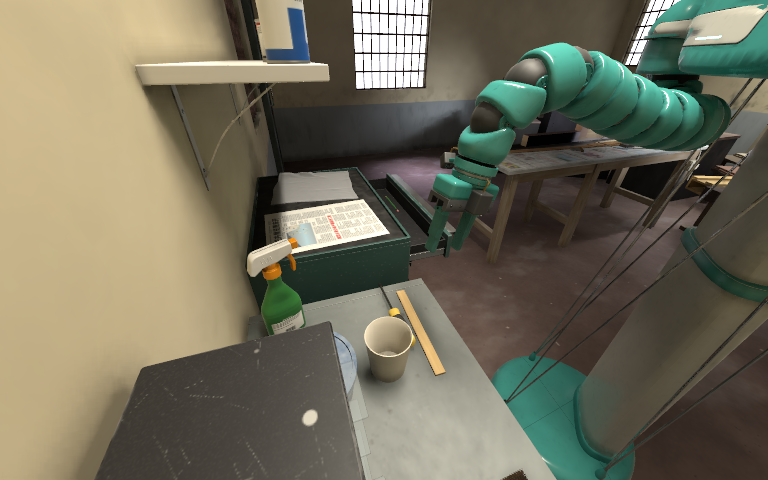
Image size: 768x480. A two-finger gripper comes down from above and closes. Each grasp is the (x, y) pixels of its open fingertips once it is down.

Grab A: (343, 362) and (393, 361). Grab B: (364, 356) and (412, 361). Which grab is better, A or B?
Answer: B

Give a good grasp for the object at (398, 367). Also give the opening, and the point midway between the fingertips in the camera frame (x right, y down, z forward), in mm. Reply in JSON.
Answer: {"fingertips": [[363, 365], [414, 362]], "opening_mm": 89, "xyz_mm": [9, 219, 492]}

